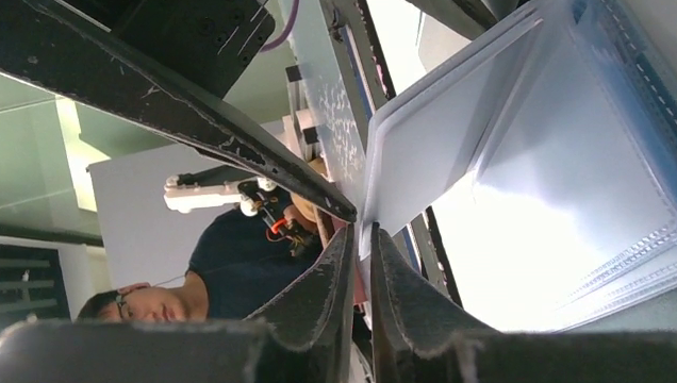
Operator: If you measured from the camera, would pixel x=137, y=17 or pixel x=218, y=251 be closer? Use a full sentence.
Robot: Of pixel x=218, y=251 and pixel x=137, y=17, the one nearer the lens is pixel x=137, y=17.
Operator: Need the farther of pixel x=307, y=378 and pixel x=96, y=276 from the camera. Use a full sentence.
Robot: Seen from the camera, of pixel x=307, y=378 and pixel x=96, y=276 the further one is pixel x=96, y=276.
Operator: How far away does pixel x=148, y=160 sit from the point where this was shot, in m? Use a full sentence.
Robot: Pixel x=148, y=160 appears at a camera distance of 2.08 m.
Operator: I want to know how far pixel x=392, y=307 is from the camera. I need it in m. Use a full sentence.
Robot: Relative to the camera, pixel x=392, y=307 sits at a depth of 0.08 m.
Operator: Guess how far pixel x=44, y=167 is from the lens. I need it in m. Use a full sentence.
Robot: The distance from the camera to pixel x=44, y=167 is 2.54 m.
